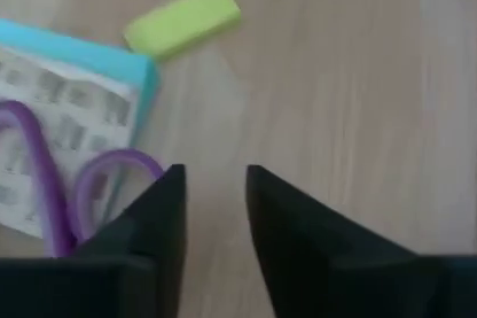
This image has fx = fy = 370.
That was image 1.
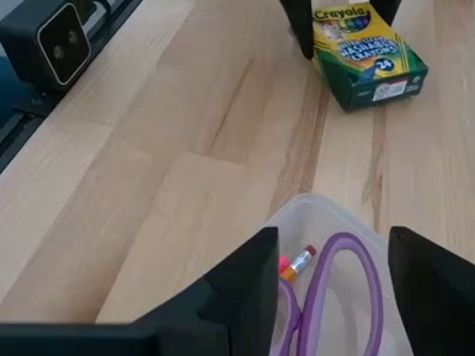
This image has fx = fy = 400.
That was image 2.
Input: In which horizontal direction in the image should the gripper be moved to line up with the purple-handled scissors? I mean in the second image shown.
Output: right
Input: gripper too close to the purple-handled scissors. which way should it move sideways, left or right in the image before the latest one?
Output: right
